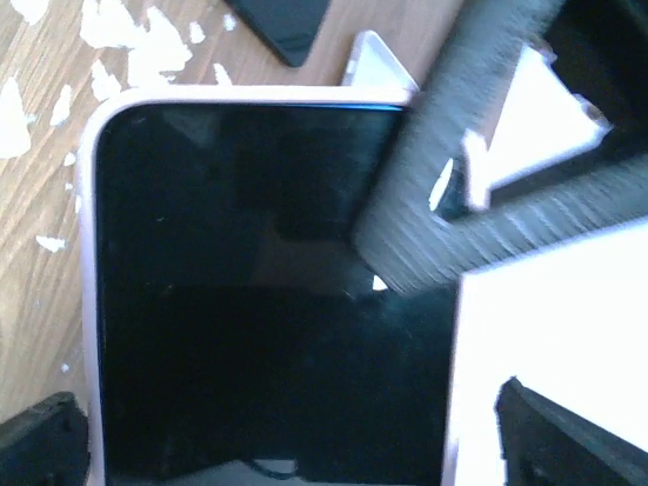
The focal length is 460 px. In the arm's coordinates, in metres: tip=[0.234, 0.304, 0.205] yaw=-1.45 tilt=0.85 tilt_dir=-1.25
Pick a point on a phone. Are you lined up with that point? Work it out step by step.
Phone: at (269, 390)
Going straight down, the gripper lands at: (293, 414)
Error right in the picture ≈ -0.005 m
Error up in the picture ≈ 0.008 m
Picture right, in the arm's axes = (cos(yaw), sin(yaw)) = (cos(-1.45), sin(-1.45)) = (0.121, -0.993)
Picture up, in the arm's axes = (-sin(yaw), cos(yaw)) = (0.993, 0.121)
Move = error right * picture right + error up * picture up = -0.005 * (0.121, -0.993) + 0.008 * (0.993, 0.121) = (0.007, 0.006) m
Target = tip + move = (0.234, 0.304) + (0.007, 0.006) = (0.241, 0.310) m
Length of the move = sqrt(0.007^2 + 0.006^2) = 0.009 m
Lined up (within 0.02 m)? 0.009 < 0.02, so yes
